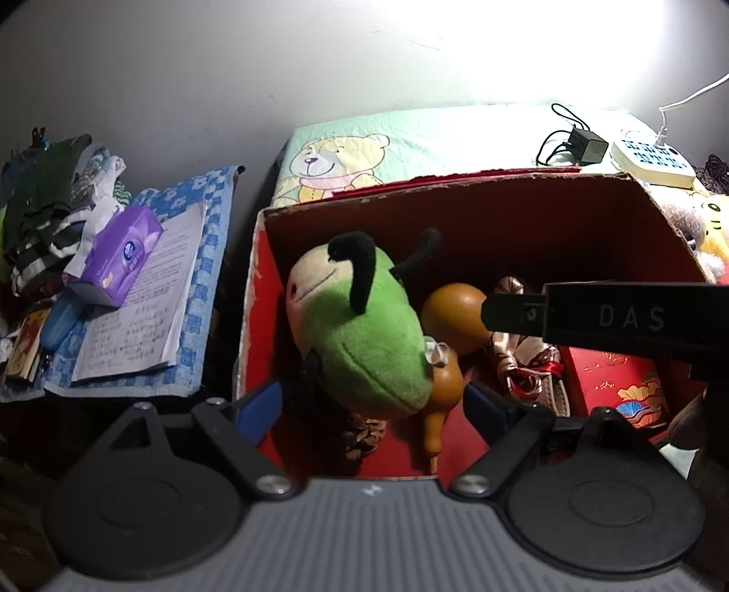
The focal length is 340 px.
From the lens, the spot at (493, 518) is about 49 mm away.
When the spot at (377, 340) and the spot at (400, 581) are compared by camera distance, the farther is the spot at (377, 340).
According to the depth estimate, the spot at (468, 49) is 450 mm from the camera.
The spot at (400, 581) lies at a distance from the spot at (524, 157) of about 516 mm.
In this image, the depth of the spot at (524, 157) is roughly 432 mm.
